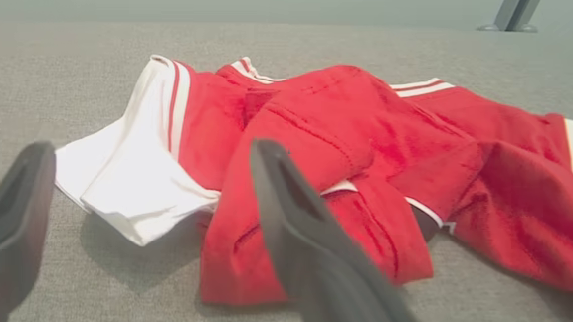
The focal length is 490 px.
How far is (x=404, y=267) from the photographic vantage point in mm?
236

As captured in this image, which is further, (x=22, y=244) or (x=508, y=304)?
(x=508, y=304)

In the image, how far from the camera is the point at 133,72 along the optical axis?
14.43 inches

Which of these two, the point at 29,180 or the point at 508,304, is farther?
the point at 508,304

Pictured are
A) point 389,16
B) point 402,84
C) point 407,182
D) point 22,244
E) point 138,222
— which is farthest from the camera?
point 389,16

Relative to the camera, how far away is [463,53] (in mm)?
484

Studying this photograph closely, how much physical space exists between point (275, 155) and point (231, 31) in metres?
0.386

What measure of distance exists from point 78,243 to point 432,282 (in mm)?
175

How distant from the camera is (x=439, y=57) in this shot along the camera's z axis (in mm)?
468

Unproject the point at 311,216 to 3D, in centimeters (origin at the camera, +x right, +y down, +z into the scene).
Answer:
(0.4, 0.9, 8.7)

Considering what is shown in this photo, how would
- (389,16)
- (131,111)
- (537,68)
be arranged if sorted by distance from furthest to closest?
(389,16) > (537,68) > (131,111)

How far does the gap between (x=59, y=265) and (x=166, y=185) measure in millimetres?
68

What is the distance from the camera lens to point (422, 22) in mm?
879

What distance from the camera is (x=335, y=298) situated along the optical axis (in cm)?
7.2

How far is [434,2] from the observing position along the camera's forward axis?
0.858 metres

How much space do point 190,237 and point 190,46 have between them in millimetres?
222

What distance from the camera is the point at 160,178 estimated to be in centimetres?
22.0

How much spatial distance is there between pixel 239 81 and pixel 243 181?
0.146 metres

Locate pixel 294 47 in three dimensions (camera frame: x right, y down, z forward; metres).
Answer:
(0.007, -0.101, 0.449)

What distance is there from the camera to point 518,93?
1.413 feet

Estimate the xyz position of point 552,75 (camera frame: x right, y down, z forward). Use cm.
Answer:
(22.0, -7.4, 47.3)

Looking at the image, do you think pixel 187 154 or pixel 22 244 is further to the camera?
pixel 187 154

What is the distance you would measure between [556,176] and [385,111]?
11.4 centimetres
